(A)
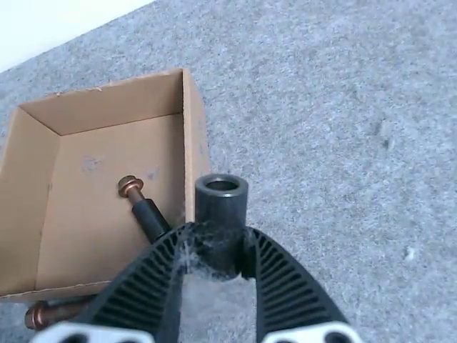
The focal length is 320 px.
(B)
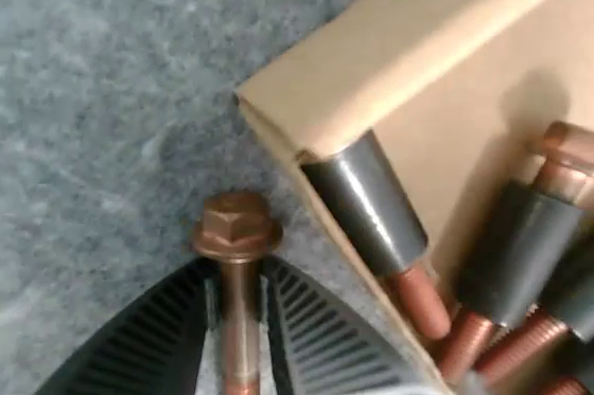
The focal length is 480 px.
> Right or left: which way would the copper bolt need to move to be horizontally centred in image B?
left
